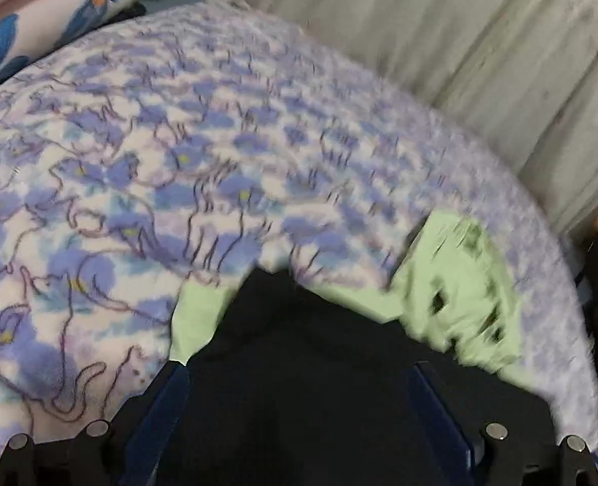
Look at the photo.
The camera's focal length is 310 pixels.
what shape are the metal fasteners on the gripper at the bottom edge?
They're small and round.

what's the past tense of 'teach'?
taught

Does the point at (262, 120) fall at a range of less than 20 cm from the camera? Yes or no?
No

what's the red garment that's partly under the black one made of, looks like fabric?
it's pale green, not red; looks like fabric

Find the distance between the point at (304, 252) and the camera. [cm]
31.8

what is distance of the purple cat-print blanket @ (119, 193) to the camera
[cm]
26.3

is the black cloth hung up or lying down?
lying down, loosely spread

